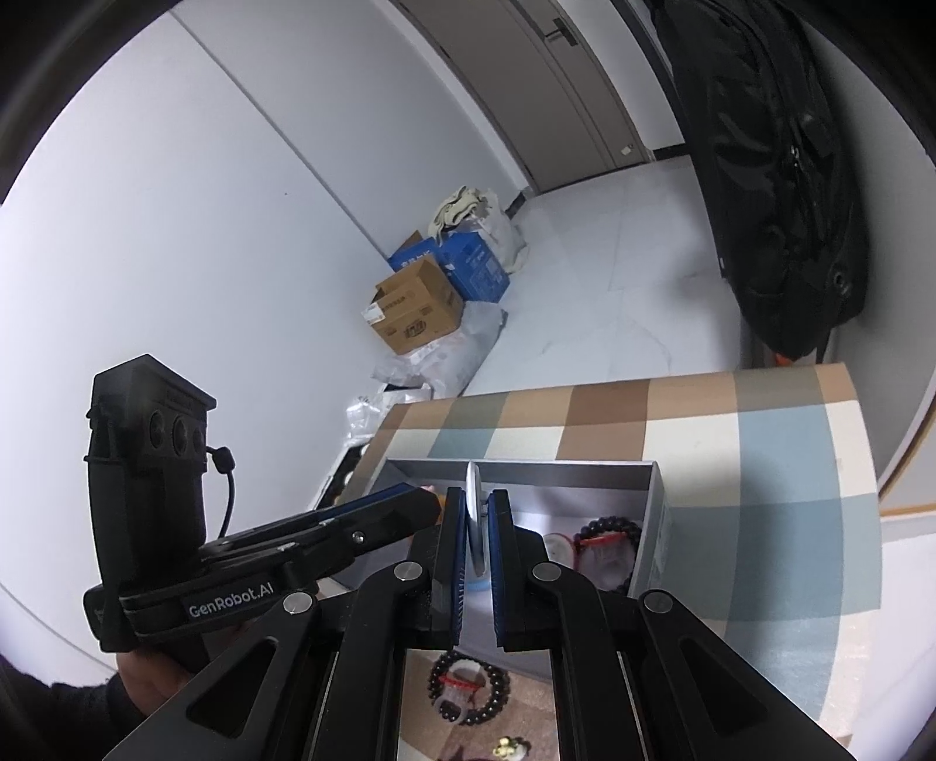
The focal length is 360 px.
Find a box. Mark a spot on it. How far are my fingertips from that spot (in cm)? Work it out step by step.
Where the fingertips would meet: at (480, 505), depth ≈ 12.9 cm
Box: at (414, 307), depth ≈ 109.9 cm
Ahead = object depth − fingertip depth = 109.9 − 12.9 = 97.0 cm
Right of the fingertips ≈ -20.0 cm
Down from the fingertips ≈ -34.8 cm
Straight-line distance = √(ahead² + right² + down²) = √(97.0² + (-20.0)² + (-34.8)²) = 105.0 cm
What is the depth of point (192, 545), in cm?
11.7
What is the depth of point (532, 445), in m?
0.270
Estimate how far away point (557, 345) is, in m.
1.034
